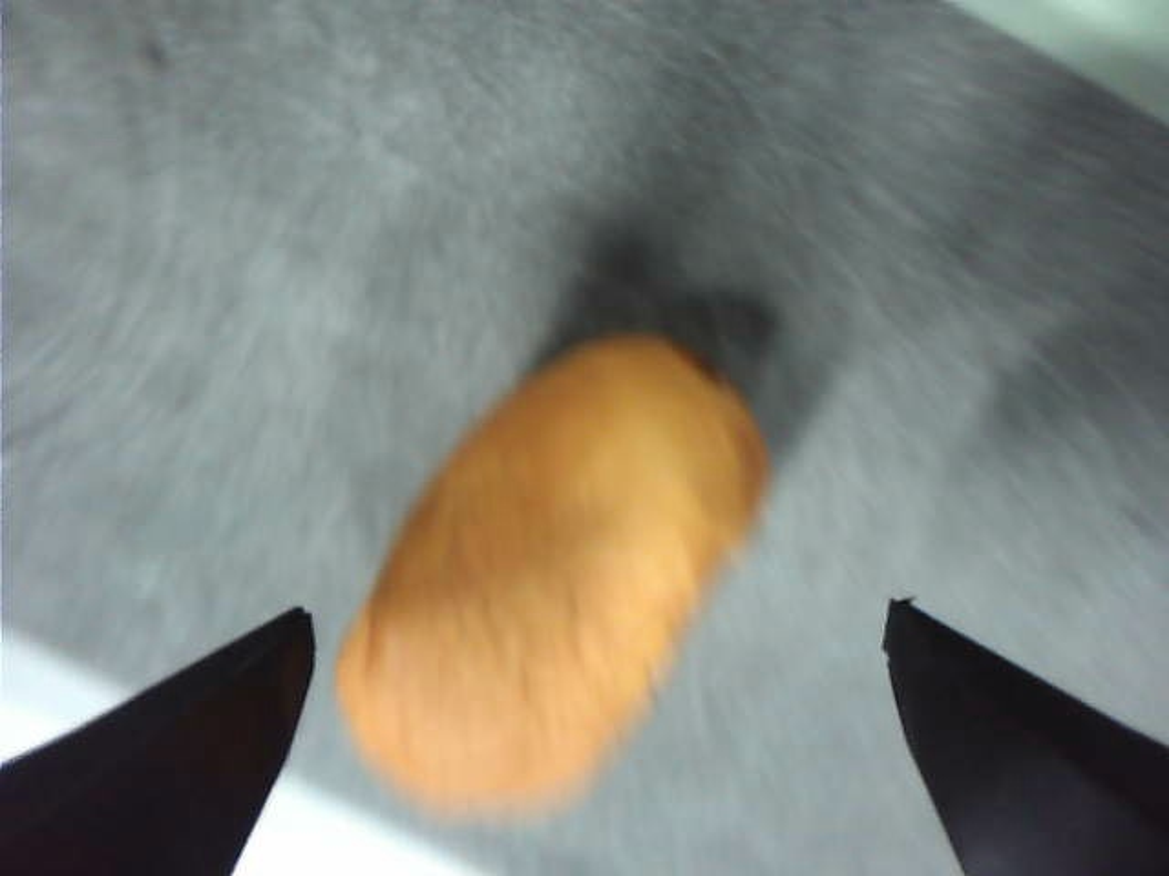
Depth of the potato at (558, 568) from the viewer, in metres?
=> 0.122 metres from the camera.
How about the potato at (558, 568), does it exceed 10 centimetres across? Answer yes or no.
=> No.
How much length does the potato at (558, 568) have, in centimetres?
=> Somewhere around 8.8 centimetres.
